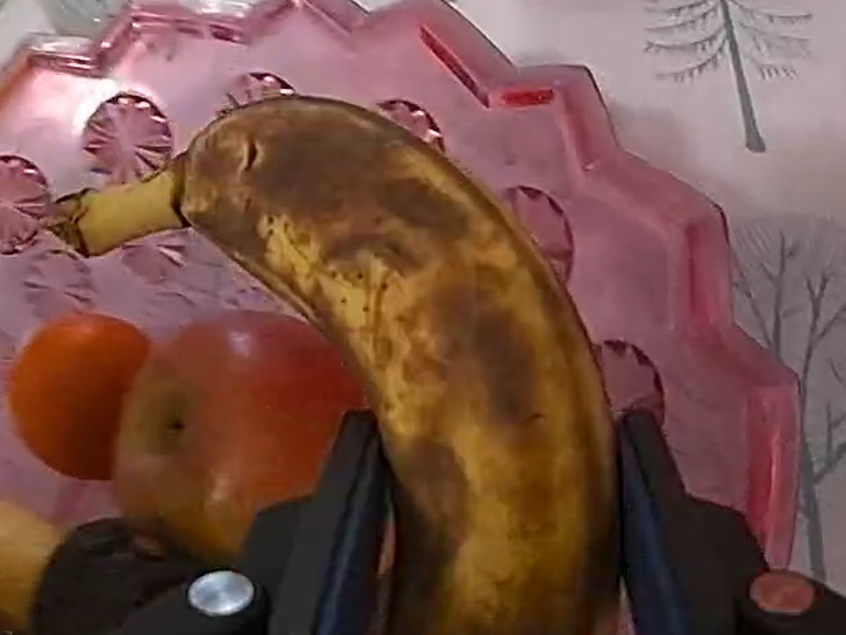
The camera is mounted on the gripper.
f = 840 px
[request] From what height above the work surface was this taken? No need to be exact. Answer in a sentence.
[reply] It's 20cm up.
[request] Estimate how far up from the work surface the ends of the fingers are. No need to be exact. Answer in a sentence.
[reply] The drop is 8cm.
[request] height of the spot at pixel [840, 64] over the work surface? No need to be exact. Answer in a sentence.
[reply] It's 0cm up.
